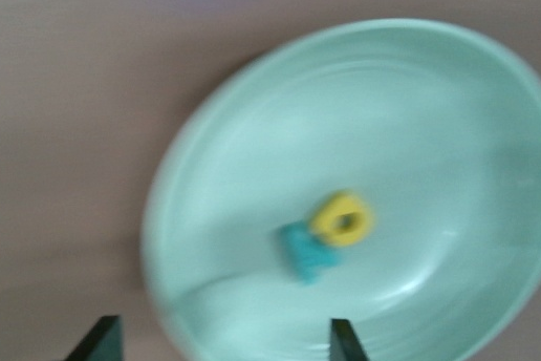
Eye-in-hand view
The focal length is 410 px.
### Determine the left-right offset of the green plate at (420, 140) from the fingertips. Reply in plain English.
9.2 cm right, approximately.

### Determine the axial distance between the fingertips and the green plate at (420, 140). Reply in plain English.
About 4.2 cm along the axis.

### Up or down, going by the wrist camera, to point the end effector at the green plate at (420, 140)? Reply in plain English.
Up, in the camera frame.

